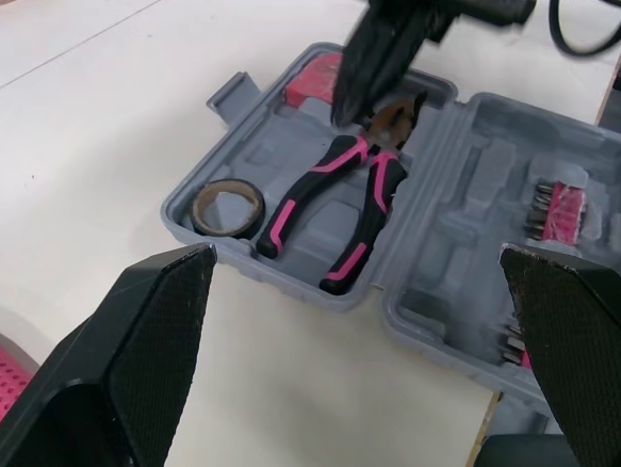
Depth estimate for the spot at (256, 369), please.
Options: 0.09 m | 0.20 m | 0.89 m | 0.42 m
0.20 m
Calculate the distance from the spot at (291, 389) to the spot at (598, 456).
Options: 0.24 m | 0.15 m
0.15 m
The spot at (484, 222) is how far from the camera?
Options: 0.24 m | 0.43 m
0.24 m
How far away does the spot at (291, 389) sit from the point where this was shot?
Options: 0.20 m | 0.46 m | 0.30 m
0.20 m
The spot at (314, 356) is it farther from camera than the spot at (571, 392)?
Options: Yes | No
Yes
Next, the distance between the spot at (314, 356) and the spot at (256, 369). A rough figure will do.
0.03 m
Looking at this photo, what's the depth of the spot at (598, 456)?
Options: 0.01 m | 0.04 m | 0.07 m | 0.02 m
0.07 m
